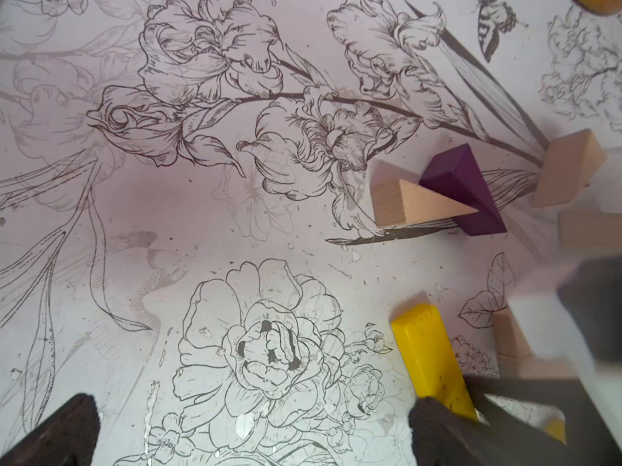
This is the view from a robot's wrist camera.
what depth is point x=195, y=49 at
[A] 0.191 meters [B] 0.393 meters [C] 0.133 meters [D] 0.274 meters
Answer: [A] 0.191 meters
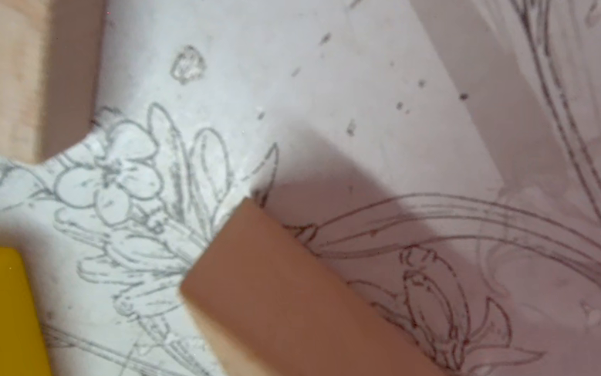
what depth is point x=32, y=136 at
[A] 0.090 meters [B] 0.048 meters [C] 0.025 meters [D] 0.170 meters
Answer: [A] 0.090 meters
